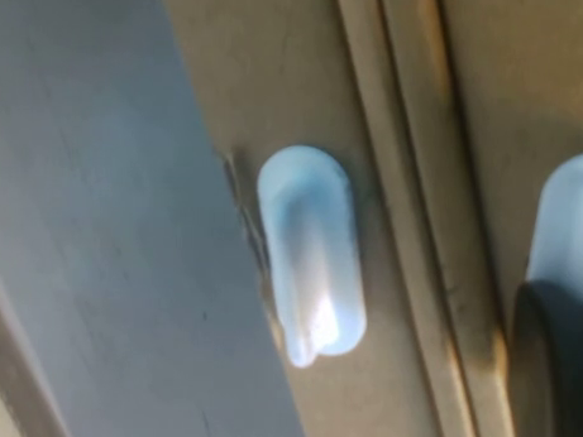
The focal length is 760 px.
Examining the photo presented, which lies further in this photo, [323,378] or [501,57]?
[323,378]

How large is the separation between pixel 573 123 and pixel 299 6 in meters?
0.041

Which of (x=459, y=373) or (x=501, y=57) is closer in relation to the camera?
(x=501, y=57)

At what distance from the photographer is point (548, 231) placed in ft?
0.343

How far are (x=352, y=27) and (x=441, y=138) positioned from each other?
0.067ft

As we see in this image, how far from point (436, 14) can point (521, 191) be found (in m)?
0.028

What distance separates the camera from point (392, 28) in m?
0.105

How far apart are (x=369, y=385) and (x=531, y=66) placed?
64mm

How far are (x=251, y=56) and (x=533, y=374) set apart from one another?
0.061 m

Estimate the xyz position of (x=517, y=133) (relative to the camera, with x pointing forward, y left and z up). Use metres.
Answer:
(0.105, -0.031, 0.012)

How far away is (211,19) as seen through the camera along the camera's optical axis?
114 mm

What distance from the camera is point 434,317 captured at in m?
0.125

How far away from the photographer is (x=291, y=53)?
0.368ft

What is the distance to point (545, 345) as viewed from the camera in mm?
96

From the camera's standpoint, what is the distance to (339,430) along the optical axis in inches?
5.67

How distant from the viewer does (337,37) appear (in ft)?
0.356

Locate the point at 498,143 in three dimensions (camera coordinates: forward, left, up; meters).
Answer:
(0.107, -0.029, 0.011)

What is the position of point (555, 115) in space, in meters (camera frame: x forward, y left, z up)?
(0.102, -0.036, 0.014)

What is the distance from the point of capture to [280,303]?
12.7 centimetres

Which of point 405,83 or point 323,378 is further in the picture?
point 323,378
